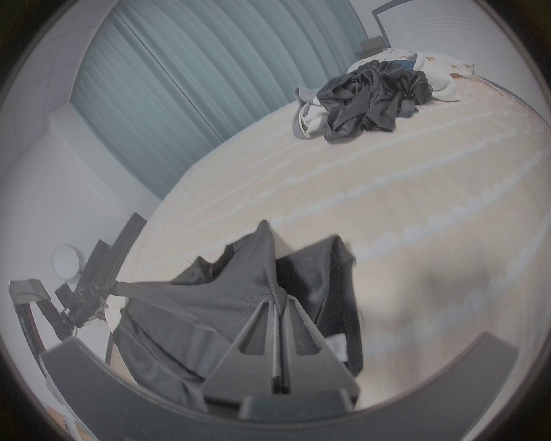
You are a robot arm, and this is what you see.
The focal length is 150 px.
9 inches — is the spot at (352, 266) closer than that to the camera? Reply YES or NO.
YES
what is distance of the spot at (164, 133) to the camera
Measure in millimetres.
around 1284 millimetres
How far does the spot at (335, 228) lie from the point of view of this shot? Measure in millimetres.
around 154 millimetres
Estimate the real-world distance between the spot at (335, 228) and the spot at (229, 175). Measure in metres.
around 0.379 metres
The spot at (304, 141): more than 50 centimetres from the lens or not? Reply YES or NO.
NO
